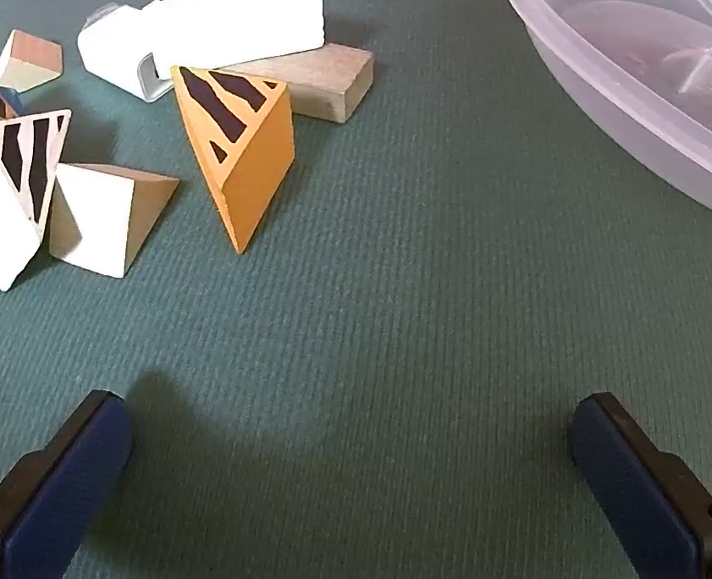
What is the depth value of the plain wooden block near column 323, row 81 in centimetres? Reply in plain English.
That's 16.0 centimeters.
Which is nearer to the camera, would you say: the surface at column 572, row 226 or the surface at column 235, row 200? Reply in plain English.
The nearer one is the surface at column 235, row 200.
How far does the camera sit from the surface at column 589, row 150 in centimetres? Reply in plain English.
16.5 centimeters from the camera.
What depth would a depth sensor at the camera report for the surface at column 590, row 564 in centimetres? Reply in plain English.
Close to 9.6 centimeters.
What distance separates the surface at column 181, row 47 from the camera in centimetres? Reply in plain English.
Roughly 15.2 centimeters.
Tell me the distance from the viewpoint to the surface at column 479, row 356. I need it in centimetres. Reply in plain English.
Its depth is about 12.4 centimeters.
Say the depth of the surface at column 57, row 336. I need it in centimetres. Reply in plain English.
I'd estimate 12.5 centimeters.
